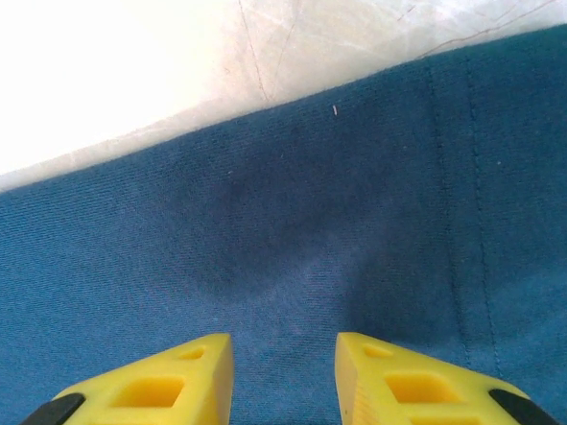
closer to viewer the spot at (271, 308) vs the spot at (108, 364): the spot at (271, 308)
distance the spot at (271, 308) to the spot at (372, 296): 3 cm
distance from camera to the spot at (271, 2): 8 cm
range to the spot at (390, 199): 9 cm
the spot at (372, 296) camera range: 10 cm
